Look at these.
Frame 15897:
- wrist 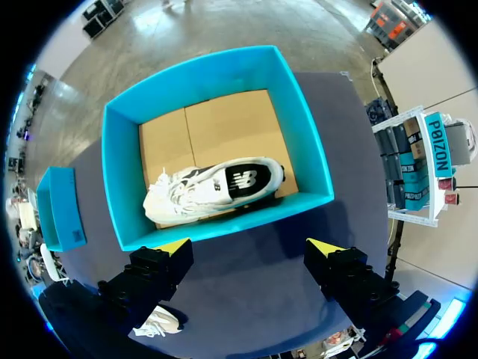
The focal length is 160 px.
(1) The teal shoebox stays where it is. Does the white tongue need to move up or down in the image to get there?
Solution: up
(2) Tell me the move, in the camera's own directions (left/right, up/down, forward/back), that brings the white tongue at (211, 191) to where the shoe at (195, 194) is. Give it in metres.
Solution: left 0.029, down 0.005, forward 0.006
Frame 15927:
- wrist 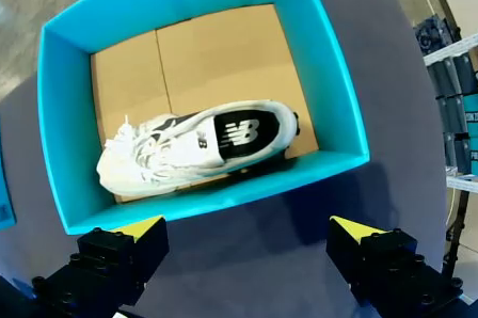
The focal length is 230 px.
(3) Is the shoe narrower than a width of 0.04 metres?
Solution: Nope
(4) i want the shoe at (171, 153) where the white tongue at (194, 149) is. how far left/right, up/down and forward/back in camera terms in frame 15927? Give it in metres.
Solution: right 0.029, up 0.005, back 0.006
